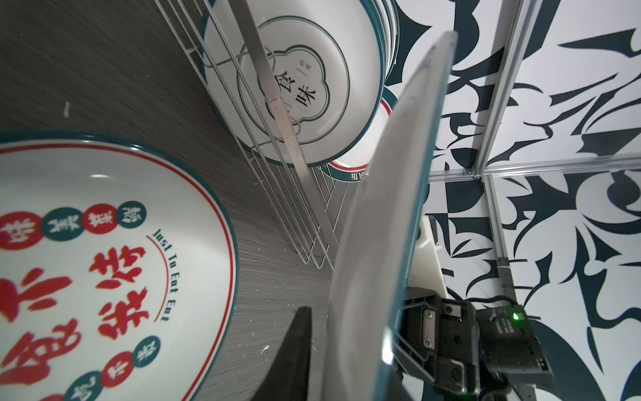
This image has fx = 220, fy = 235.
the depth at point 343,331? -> approx. 73 millimetres
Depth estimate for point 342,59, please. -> approx. 223 millimetres
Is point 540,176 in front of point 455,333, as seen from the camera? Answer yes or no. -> no
